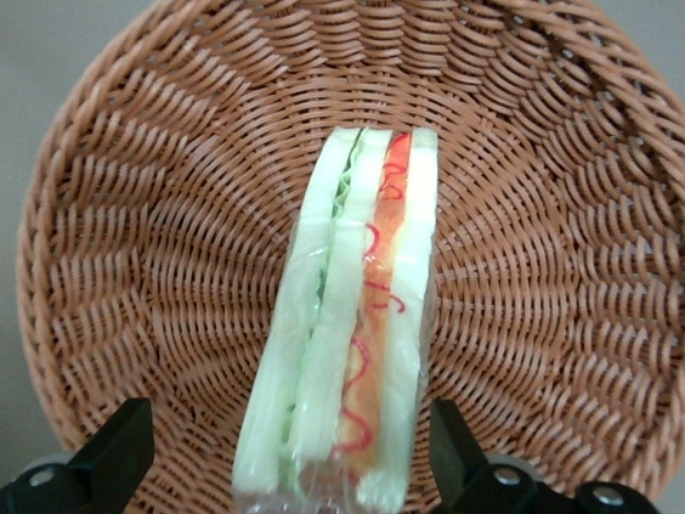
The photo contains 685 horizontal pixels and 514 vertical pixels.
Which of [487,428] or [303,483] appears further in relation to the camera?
[487,428]

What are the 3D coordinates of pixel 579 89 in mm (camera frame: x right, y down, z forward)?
(93, -66, 187)

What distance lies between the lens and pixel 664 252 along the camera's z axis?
0.633 ft

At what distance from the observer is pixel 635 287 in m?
0.206

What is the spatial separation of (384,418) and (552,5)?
0.159 meters

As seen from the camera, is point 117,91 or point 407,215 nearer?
point 407,215

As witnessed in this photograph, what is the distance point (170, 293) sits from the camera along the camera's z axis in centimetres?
24.4

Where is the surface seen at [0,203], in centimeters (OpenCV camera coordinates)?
(-19.1, -3.0, 25.6)

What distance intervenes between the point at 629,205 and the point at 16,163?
305mm

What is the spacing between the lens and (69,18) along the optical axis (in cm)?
23.9

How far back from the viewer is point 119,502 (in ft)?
0.405

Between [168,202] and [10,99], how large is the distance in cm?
10.6

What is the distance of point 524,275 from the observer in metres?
0.229

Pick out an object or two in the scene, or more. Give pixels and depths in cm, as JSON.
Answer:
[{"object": "wicker basket", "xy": [97, 263], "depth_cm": 22.6}, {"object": "sandwich", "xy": [351, 335], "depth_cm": 14.4}]

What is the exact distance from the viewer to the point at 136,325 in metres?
0.242

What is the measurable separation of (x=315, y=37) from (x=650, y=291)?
18.1cm

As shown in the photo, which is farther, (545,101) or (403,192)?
(545,101)

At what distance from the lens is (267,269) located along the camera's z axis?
0.787ft
